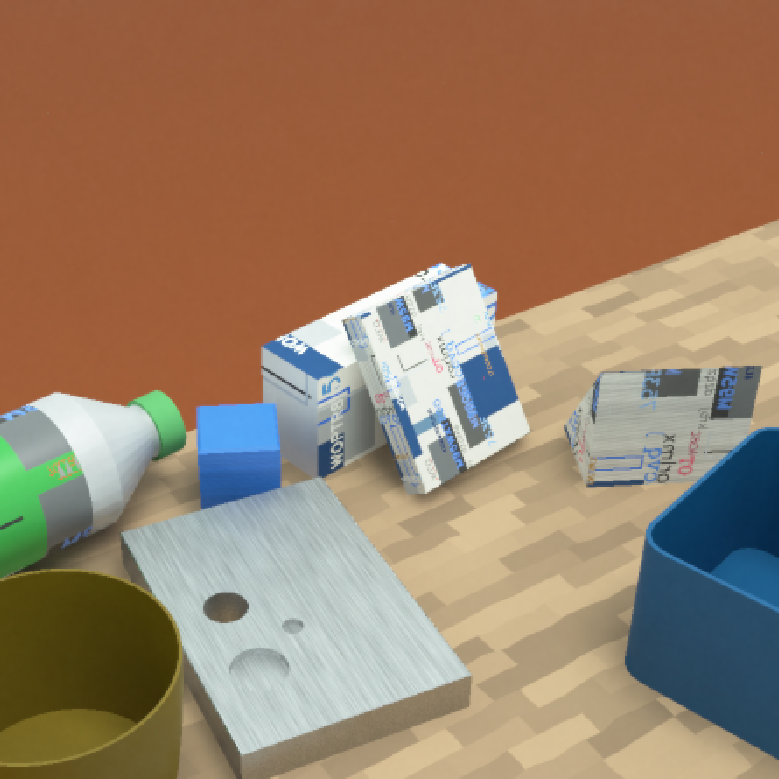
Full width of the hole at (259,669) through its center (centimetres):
2
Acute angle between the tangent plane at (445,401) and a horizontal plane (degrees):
58
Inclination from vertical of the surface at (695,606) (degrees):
0
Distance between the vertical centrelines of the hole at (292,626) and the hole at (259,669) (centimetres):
3
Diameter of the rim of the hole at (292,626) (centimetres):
1
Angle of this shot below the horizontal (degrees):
34
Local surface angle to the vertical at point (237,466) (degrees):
0
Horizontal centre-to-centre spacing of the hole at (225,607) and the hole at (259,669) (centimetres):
4
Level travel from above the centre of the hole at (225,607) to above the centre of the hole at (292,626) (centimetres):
3
